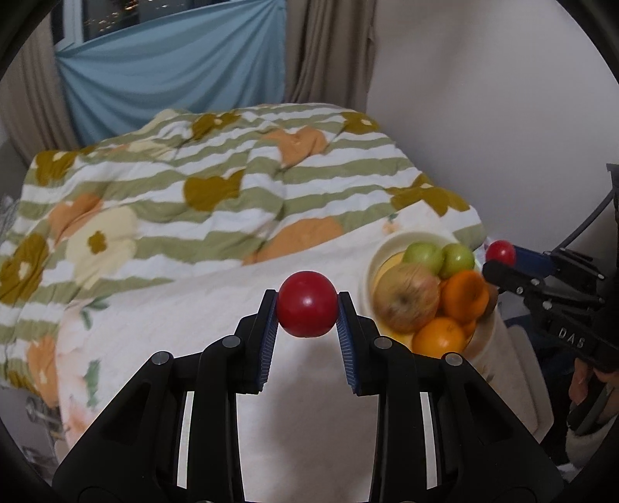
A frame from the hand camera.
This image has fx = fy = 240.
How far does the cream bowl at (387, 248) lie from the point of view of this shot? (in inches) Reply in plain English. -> I'd estimate 11.6 inches.
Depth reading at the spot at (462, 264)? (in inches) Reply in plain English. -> The camera is 10.2 inches from the spot at (462, 264).
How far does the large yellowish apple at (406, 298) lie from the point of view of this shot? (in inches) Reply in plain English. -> Depth: 8.4 inches.
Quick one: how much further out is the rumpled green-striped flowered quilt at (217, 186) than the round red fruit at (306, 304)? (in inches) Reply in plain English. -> 19.8 inches.
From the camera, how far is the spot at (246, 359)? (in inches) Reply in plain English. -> Depth: 2.8 inches.
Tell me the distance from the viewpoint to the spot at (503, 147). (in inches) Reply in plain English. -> Depth: 20.8 inches.
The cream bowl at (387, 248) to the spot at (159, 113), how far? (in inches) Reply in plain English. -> I get 47.0 inches.
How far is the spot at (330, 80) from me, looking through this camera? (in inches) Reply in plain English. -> Looks like 44.8 inches.
